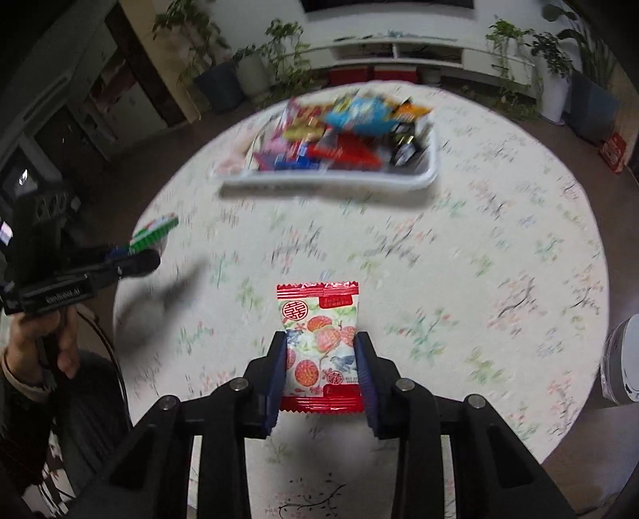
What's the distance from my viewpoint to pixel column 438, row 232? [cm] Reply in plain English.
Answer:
Its depth is about 19.6 cm.
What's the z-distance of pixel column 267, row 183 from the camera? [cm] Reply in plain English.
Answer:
26.5 cm or so.
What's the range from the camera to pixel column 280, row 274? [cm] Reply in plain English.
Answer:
About 21.4 cm.
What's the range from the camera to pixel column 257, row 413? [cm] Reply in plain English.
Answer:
Looks like 6.9 cm.
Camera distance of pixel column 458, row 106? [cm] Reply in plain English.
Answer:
I'd estimate 28.8 cm.
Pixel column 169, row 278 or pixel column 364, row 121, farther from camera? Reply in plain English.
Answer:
It would be pixel column 169, row 278.
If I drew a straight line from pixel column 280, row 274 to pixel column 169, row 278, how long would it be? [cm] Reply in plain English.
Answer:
Around 14.8 cm.
